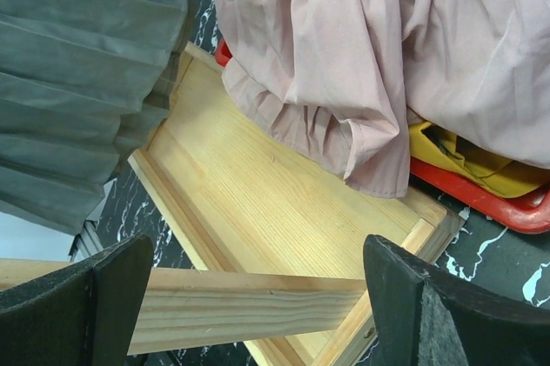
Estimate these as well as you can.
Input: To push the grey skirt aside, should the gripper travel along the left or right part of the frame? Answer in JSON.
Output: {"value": "left"}
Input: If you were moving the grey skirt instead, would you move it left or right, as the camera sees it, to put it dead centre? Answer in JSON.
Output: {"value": "right"}
